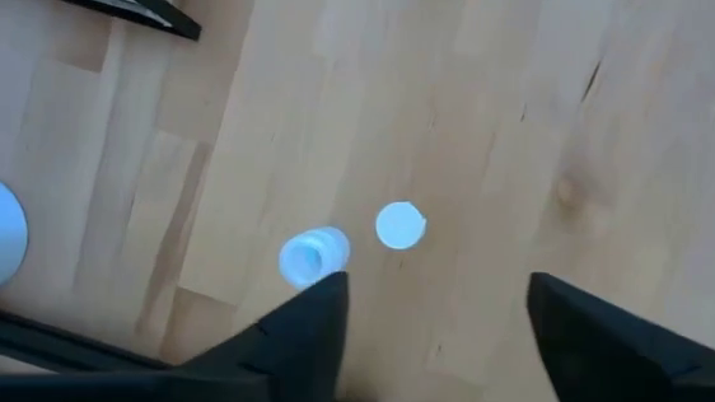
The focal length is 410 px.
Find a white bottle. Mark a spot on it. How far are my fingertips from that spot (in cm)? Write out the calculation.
Where the fingertips would meet: at (438, 294), depth ≈ 11.0 cm
White bottle: at (8, 220), depth ≈ 29.5 cm
Ahead = object depth - fingertip depth = 29.5 - 11.0 = 18.5 cm
Right of the fingertips ≈ -29.4 cm
Down from the fingertips ≈ -2.0 cm
Distance = √(ahead² + right² + down²) = √(18.5² + (-29.4)² + (-2.0)²) = 34.8 cm
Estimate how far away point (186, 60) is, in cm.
29.3
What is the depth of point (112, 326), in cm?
30.9
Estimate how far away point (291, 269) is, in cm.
23.5
